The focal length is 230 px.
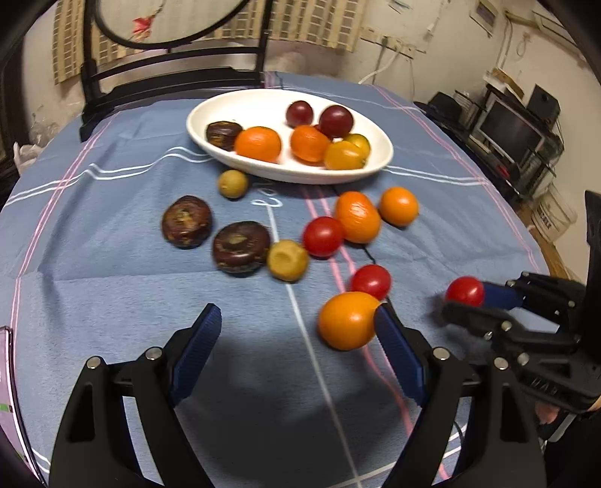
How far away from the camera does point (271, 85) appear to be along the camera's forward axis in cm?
42.9

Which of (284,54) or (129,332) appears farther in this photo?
(284,54)

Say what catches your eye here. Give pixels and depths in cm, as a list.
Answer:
- yellow-orange fruit (348, 320): 11.4 cm
- black chair (169, 75): 28.4 cm
- tomato (465, 291): 12.1 cm
- white oval plate (210, 113): 25.7 cm

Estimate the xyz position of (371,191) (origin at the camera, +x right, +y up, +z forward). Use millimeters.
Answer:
(81, 61, 238)

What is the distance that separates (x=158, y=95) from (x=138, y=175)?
0.28 metres

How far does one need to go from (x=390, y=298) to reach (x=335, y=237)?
2.50 inches

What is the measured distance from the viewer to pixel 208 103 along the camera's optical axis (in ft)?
0.84

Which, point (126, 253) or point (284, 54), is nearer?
point (126, 253)

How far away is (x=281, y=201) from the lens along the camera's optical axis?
0.20 m

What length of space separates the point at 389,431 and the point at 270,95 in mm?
432

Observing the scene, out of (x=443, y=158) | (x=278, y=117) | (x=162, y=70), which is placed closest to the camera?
(x=278, y=117)

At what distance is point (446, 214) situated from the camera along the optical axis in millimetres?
245

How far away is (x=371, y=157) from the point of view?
25.6 centimetres

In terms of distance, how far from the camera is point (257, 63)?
1.046ft

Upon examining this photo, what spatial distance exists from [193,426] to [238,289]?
94 millimetres

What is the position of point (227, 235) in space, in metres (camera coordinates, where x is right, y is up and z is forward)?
(-0.047, 0.008, 0.152)

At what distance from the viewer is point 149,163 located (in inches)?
8.33

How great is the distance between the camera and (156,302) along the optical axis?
0.427 ft
